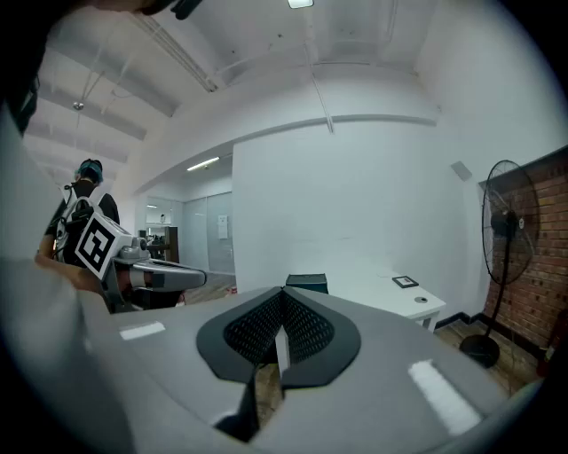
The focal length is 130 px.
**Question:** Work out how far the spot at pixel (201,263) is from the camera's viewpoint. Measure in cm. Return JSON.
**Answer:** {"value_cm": 353.8}

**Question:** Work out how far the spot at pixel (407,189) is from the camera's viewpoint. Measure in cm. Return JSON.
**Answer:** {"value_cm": 84.8}

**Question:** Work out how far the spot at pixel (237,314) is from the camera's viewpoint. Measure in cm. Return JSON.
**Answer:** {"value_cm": 6.6}

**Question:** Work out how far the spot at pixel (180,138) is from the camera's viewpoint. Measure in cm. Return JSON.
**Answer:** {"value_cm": 149.0}

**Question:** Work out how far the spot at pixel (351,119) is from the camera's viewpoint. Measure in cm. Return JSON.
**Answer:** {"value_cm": 96.8}

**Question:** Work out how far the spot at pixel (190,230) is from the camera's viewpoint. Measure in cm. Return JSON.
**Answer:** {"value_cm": 367.5}

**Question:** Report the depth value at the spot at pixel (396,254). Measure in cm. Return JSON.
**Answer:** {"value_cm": 86.0}

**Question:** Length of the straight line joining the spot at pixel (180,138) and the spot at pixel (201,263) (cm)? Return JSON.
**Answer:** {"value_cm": 333.3}

